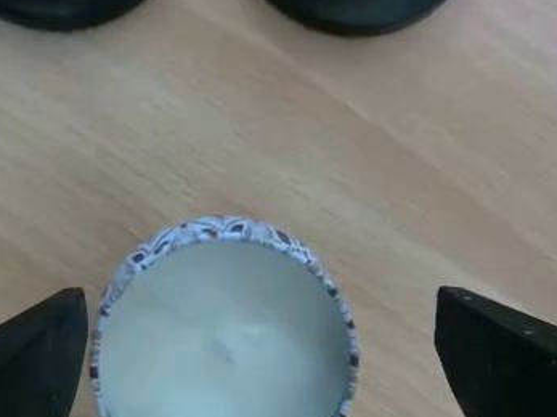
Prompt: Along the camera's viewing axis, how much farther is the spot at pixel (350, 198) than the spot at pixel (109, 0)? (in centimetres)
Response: 2.1

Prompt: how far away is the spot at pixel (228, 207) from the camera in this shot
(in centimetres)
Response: 14.7

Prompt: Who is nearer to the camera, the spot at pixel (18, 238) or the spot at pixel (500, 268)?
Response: spot at pixel (18, 238)

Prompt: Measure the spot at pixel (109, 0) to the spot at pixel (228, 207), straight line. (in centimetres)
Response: 6.3

